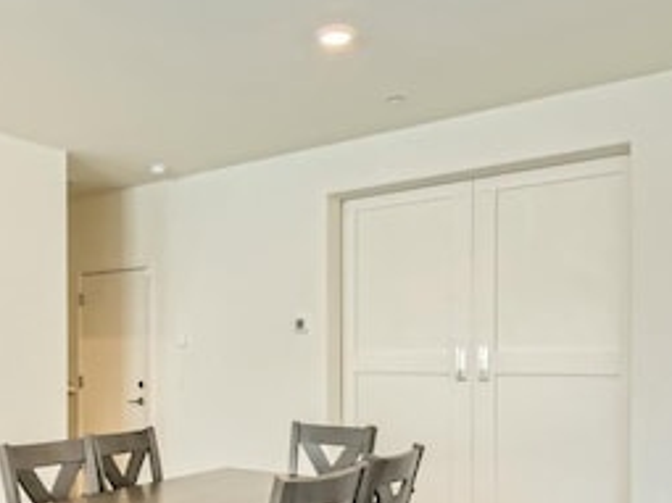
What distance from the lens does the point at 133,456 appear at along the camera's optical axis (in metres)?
3.00

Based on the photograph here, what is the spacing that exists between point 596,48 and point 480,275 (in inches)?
55.8

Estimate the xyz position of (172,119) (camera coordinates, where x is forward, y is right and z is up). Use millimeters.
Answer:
(4485, -955, 740)

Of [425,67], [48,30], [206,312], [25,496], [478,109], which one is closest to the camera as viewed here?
[25,496]

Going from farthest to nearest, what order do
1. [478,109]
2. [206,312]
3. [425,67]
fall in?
[206,312] → [478,109] → [425,67]

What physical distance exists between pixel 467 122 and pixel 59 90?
7.49 ft

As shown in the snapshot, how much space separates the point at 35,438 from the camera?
4510 mm

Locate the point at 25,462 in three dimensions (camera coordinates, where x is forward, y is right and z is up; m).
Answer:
(2.50, -1.09, -0.73)

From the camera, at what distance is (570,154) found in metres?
4.46

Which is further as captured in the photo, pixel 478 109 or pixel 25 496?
pixel 478 109

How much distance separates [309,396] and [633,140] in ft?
7.66

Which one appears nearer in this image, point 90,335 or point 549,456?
point 549,456

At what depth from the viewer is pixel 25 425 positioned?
4.47 m

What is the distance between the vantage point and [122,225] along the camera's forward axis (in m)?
6.11

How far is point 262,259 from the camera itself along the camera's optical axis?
5394 mm

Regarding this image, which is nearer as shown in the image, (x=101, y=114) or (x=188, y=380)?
(x=101, y=114)

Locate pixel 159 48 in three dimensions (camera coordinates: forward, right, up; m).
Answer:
(3.48, -0.79, 0.88)

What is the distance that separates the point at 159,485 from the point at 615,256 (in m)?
2.83

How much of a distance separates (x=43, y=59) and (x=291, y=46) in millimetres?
1114

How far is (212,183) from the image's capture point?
569cm

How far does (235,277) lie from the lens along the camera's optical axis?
18.0 ft

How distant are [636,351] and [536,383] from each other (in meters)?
0.62

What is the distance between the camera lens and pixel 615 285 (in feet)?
14.6
